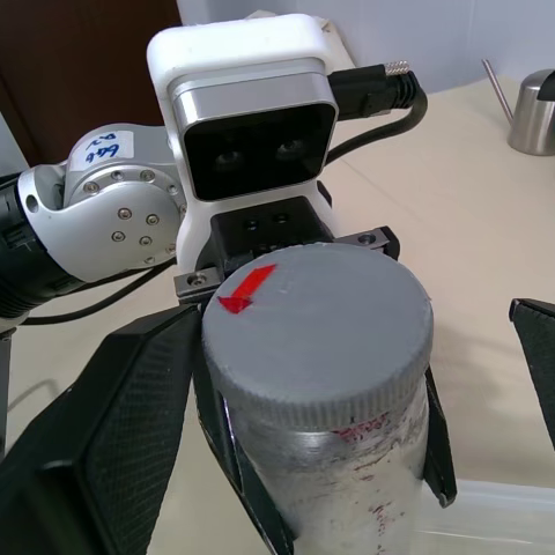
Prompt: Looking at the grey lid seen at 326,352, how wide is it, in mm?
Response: ~44 mm

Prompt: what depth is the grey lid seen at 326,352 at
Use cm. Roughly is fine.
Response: ~8 cm

